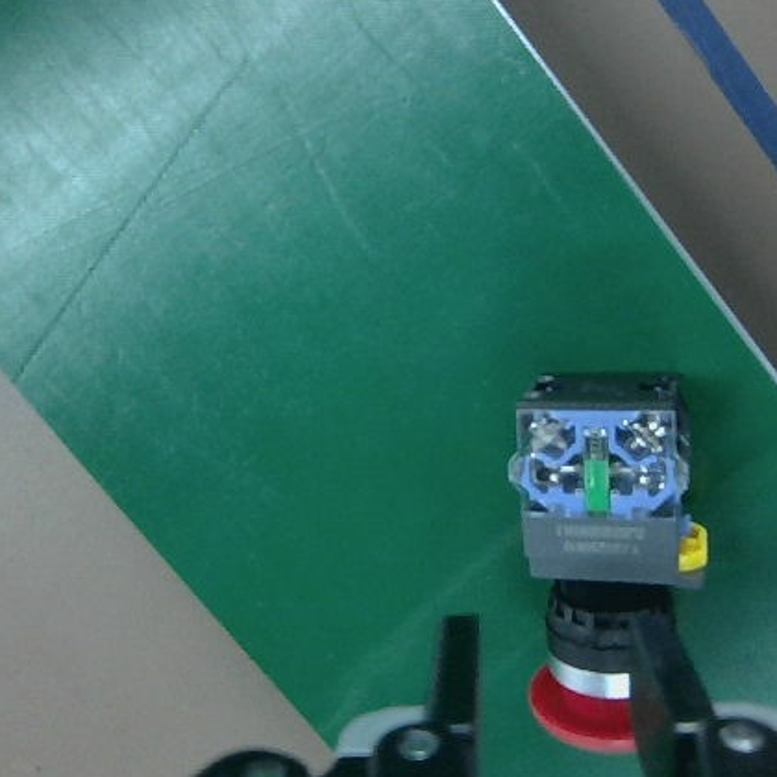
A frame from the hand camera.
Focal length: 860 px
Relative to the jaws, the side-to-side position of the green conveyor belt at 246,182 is 6.8 cm left.
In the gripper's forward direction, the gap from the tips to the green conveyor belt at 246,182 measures 4.9 cm.
